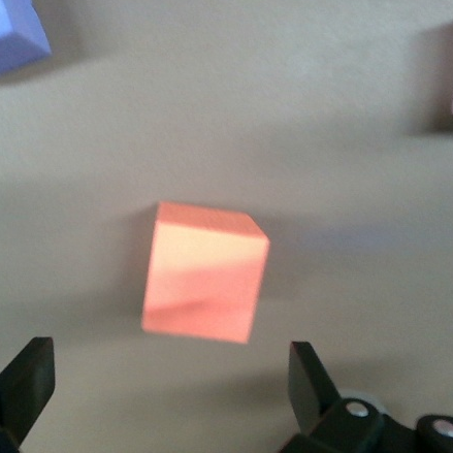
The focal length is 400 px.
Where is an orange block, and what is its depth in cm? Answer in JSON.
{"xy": [205, 285], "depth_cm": 21.0}
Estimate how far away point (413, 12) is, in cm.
24.6
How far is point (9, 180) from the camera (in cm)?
25.4
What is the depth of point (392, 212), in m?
0.27
